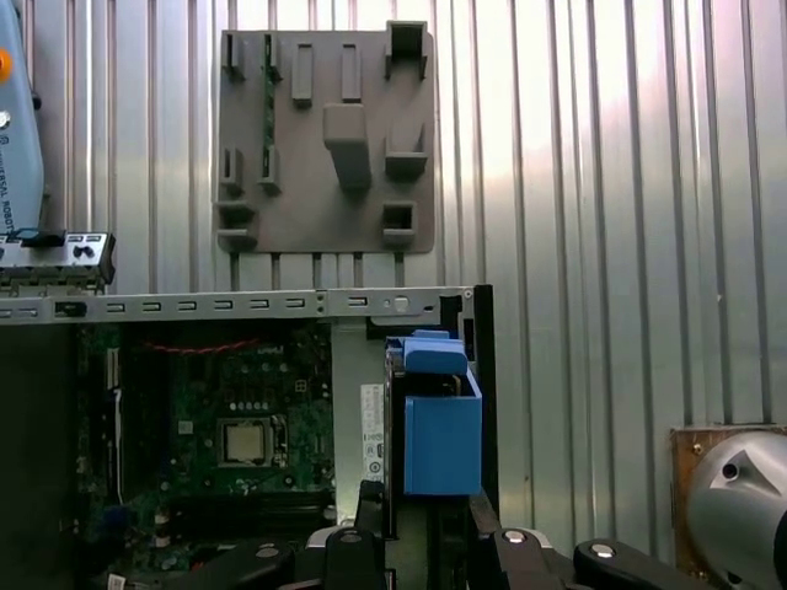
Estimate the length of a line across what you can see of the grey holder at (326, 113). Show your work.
True span ≈ 21.3 cm
Opposite edges: (323, 33), (325, 251)
Span in the image = sqrt((325 - 323)^2 + (251 - 33)^2) = 218 px
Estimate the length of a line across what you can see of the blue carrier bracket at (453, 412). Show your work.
True span ≈ 1.9 cm
Opposite edges: (406, 413), (481, 412)
Span in the image = sqrt((481 - 406)^2 + (413 - 412)^2) = 75 px
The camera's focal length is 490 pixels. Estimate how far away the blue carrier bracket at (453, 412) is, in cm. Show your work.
Distance = focal length * true span / span in the image = 490 * 1.9 / 75 = 12.4 cm
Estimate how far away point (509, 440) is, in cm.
46.5
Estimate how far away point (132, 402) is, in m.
0.387
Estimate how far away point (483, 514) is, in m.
0.126
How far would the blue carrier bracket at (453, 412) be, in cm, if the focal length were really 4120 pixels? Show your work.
Distance = focal length * true span / span in the image = 4120 * 1.9 / 75 = 104.4 cm
